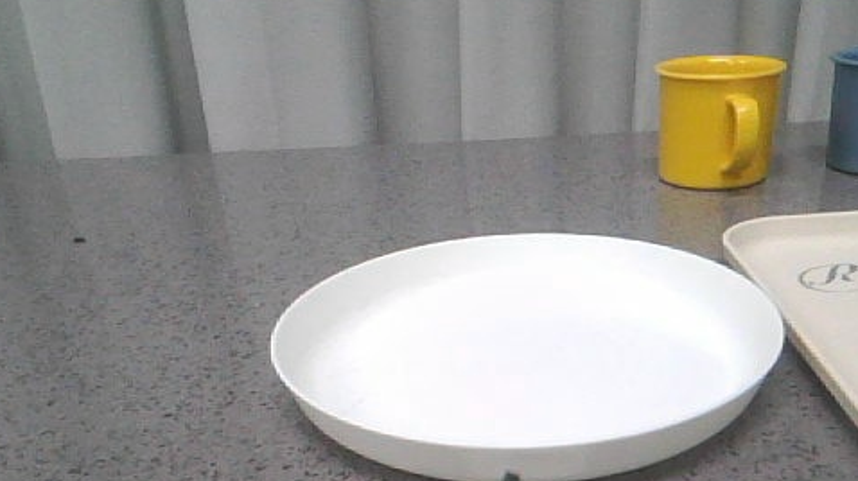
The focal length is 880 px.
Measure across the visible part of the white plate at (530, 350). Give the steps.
True span ≈ 17.3 cm
Opposite edges: (270, 358), (778, 358)
Apparent span = 778 - 270 = 508 px
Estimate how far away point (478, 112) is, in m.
0.71
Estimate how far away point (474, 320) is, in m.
0.38
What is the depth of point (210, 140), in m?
0.71
